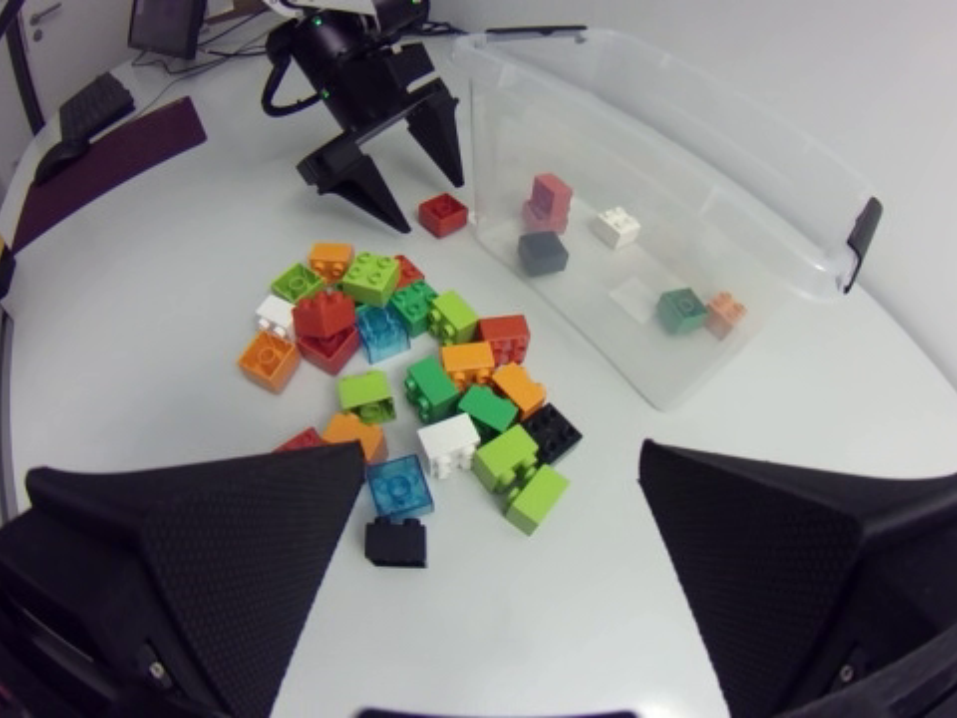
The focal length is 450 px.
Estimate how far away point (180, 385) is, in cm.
27.1
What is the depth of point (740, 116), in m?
0.29
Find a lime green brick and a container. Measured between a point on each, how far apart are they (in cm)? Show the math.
Lime green brick: pixel (373, 276), depth ≈ 29.8 cm
Container: pixel (599, 112), depth ≈ 20.5 cm
Gap in the image plane ≈ 15.5 cm
Depth gap = 29.8 − 20.5 = 9.3 cm
Straight-line distance = √(gap in the image plane² + depth gap²) = √(15.5² + 9.3²) = 18.1 cm
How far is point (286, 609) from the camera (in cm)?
6.1
